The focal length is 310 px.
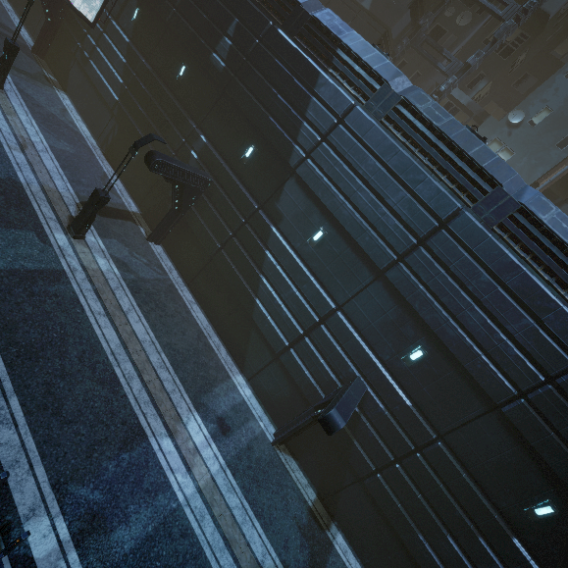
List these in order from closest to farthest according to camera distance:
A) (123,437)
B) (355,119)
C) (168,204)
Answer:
(123,437) → (355,119) → (168,204)

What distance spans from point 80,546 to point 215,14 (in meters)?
21.4

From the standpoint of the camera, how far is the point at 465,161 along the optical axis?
11506mm

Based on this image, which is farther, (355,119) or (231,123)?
(231,123)

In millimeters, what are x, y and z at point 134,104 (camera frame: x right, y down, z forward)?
(-8805, -10614, 18082)

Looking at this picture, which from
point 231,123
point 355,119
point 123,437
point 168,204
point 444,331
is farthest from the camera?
point 168,204

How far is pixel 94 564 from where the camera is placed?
7474mm

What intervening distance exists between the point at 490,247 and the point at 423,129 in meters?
5.17

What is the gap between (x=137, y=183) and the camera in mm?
18459

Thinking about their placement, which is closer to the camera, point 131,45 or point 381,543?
point 381,543

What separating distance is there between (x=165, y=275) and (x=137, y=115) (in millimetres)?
9905

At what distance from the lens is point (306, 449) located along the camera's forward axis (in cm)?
1431

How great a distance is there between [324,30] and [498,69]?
650 inches

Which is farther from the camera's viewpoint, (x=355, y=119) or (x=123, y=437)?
(x=355, y=119)

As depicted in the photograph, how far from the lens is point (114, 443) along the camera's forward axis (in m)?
9.39

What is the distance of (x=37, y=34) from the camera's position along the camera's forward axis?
2258 cm

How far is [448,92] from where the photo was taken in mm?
20823

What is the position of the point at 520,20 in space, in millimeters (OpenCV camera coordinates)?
(14730, -16464, 19179)

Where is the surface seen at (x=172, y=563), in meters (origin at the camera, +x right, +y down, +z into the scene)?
(-2.98, 7.44, 8.59)

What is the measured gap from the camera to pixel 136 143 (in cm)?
1170

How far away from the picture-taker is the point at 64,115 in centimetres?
1915

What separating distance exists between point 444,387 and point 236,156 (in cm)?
1361

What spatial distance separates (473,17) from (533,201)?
19.3 metres
